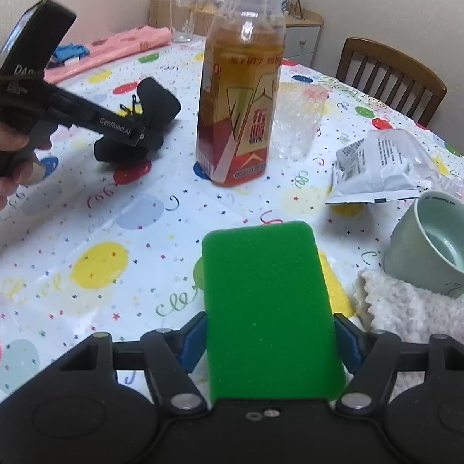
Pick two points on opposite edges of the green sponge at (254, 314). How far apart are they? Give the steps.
Physical size ~ 6.0 cm
Opposite edges: (208, 318), (331, 309)
Size in the image = sqrt((331 - 208)**2 + (318 - 309)**2) = 123 px
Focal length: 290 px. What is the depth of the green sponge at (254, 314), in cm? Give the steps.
Depth = focal length * physical size / size in the image = 290 * 6.0 / 123 = 14.1 cm
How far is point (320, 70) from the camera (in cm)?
109.9
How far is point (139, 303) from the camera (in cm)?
19.6
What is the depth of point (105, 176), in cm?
26.2
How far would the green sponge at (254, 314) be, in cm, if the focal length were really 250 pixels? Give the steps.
Depth = focal length * physical size / size in the image = 250 * 6.0 / 123 = 12.2 cm
